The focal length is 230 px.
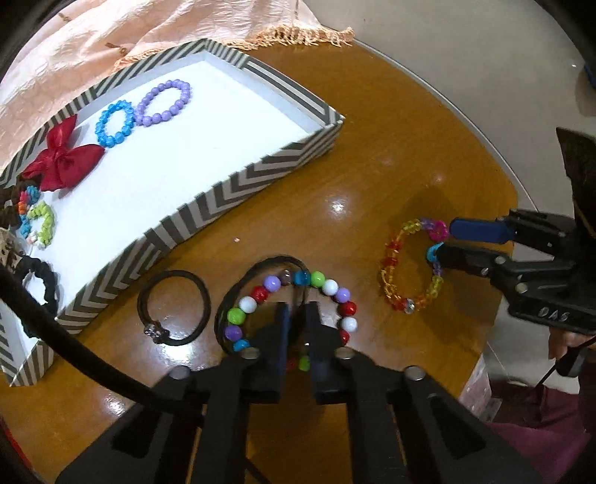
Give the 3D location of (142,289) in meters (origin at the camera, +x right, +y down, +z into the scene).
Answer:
(-0.093, 0.024, 0.113)

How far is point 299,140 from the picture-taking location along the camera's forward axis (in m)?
0.125

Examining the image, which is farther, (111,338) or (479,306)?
(479,306)

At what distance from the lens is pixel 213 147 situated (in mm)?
155

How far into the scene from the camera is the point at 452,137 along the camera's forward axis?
0.249m

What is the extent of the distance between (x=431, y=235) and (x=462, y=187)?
113 mm

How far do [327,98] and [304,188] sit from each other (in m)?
0.133

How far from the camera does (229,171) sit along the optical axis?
0.492 ft

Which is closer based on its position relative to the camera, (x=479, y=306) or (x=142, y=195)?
(x=142, y=195)

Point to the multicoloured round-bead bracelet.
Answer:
(260, 293)

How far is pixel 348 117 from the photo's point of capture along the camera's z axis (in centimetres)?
20.1

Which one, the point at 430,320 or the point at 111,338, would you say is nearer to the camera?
the point at 111,338

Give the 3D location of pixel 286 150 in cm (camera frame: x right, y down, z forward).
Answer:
(-0.7, -5.8, 12.4)

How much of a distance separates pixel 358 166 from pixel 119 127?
0.229m

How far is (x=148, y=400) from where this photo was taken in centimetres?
3.9

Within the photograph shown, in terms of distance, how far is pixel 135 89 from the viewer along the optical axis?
0.163 meters

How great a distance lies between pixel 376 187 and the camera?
0.175 meters

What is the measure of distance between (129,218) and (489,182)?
41.9 cm
